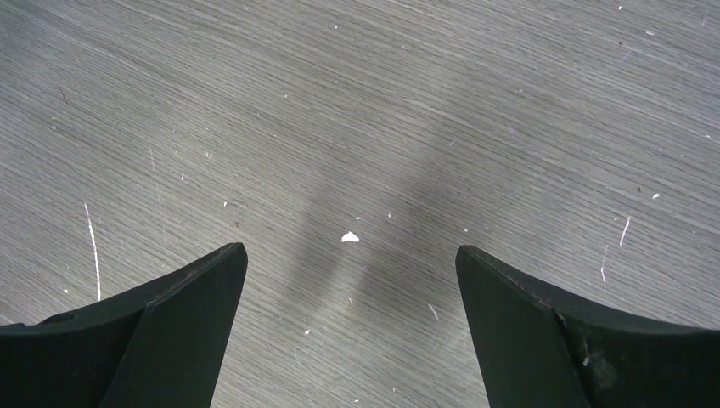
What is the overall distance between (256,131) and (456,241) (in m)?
0.140

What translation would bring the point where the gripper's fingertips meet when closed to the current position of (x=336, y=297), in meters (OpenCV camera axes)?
(-0.008, 0.035, 0.071)

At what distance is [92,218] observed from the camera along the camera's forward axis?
24.5 centimetres

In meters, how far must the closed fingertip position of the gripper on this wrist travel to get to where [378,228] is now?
0.072

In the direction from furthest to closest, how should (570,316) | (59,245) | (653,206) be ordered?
(59,245), (653,206), (570,316)

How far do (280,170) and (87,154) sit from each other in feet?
0.455

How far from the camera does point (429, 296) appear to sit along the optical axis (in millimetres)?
213

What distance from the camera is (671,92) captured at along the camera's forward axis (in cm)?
20.0

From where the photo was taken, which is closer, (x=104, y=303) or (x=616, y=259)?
(x=104, y=303)

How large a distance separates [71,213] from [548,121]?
12.23 inches

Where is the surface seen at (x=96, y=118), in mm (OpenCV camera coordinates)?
(-177, -62, 248)

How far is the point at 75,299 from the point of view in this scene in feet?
0.801

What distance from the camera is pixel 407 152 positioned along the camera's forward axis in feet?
0.717

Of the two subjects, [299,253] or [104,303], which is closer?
[104,303]

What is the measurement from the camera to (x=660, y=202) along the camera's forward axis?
199 millimetres

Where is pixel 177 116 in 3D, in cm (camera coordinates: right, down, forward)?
(-11.7, -6.0, 24.0)

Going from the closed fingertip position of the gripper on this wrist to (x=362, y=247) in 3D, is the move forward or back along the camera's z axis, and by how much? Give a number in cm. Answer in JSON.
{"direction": "forward", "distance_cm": 7.1}

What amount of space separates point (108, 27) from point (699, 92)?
0.367 m

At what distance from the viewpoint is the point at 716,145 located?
19.6 centimetres

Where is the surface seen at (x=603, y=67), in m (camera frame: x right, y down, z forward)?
(0.140, -0.080, 0.205)

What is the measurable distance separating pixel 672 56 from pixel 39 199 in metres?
0.405

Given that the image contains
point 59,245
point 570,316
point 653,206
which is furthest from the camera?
point 59,245

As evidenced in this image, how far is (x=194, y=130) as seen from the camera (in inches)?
9.37

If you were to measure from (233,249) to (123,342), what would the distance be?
6.5 centimetres

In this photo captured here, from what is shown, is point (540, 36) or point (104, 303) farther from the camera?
point (540, 36)

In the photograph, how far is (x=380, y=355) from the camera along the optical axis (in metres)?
0.216

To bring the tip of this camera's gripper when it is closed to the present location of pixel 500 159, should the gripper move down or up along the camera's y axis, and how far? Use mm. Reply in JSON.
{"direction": "up", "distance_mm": 46}
